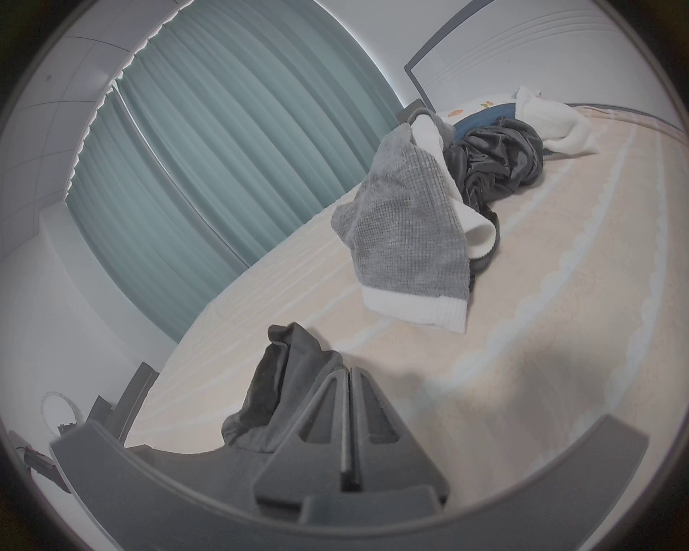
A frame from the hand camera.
the spot at x=263, y=273 to the spot at x=221, y=279 dist (inches) = 44.9
far object the spot at x=243, y=210 vs the spot at x=291, y=122 = spot at x=243, y=210
the spot at x=325, y=364 depth from viewpoint (inches) = 5.7
the spot at x=263, y=273 depth estimate (inches) = 26.9
depth gap the spot at x=362, y=343 vs the spot at x=408, y=178 (inches) = 1.3
the spot at x=221, y=279 camera distance (inches) = 59.1
distance between the spot at x=243, y=210 and the spot at x=325, y=364 (inches) = 57.2
